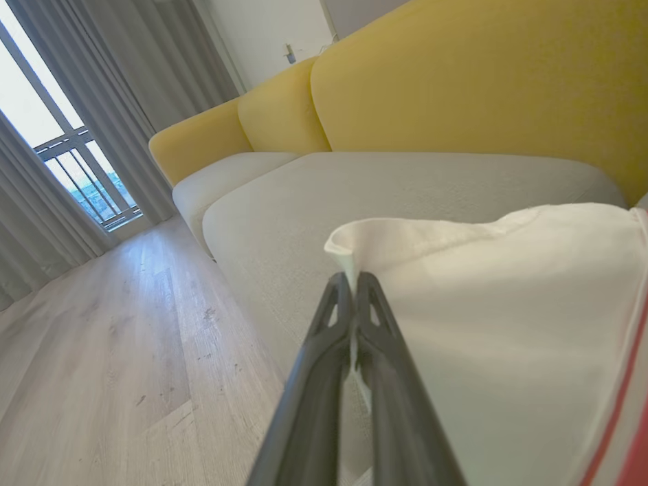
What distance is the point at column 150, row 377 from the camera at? The image puts the point at column 150, row 377 at a depth of 3.6 feet.
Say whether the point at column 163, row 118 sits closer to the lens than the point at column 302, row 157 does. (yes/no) No
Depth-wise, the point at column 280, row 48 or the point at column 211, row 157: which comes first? Out of the point at column 280, row 48 and the point at column 211, row 157, closest to the camera is the point at column 280, row 48.
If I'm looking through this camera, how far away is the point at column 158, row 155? The scene depth at the point at column 158, row 155 is 7.6 feet.
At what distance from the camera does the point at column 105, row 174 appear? The z-distance from the camera to the point at column 105, row 174 is 9.9 feet.
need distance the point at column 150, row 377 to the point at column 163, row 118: The segment joining the point at column 150, row 377 and the point at column 163, row 118 has a length of 8.3 feet.
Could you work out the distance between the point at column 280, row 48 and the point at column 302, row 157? distance from the point at column 280, row 48 to the point at column 302, row 157 is roughly 3.6 feet
